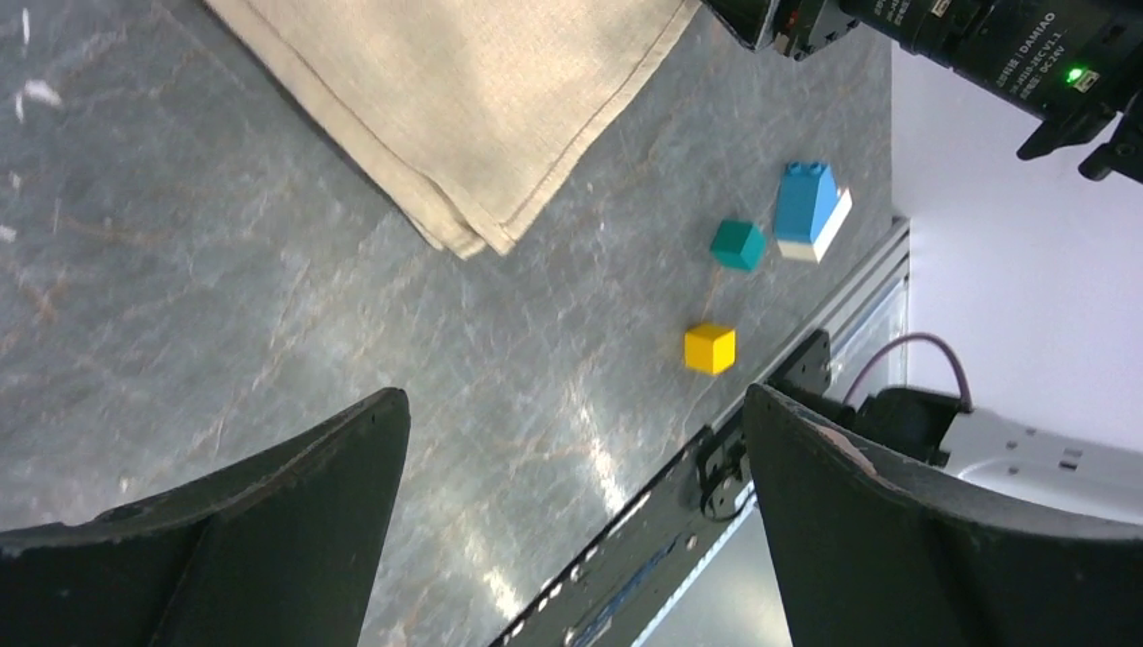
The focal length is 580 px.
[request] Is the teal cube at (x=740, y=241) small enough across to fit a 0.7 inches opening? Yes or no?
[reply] No
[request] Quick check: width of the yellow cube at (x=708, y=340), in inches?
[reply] Around 1.4 inches
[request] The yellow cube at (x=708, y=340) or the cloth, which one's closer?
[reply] The cloth
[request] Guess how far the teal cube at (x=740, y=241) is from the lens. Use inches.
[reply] Around 15.5 inches
